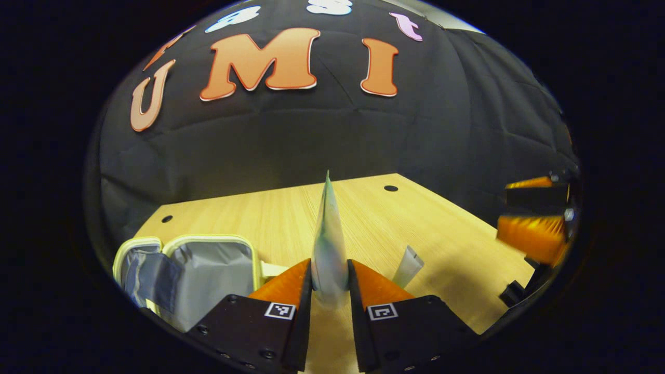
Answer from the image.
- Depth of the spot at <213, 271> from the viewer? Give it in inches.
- about 9.6 in
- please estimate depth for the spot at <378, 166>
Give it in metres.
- about 0.711 m
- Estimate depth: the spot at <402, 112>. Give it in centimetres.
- about 59.6 cm
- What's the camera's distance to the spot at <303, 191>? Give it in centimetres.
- about 61.9 cm
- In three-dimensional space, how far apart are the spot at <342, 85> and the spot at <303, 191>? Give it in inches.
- about 18.3 in
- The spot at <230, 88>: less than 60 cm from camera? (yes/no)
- yes
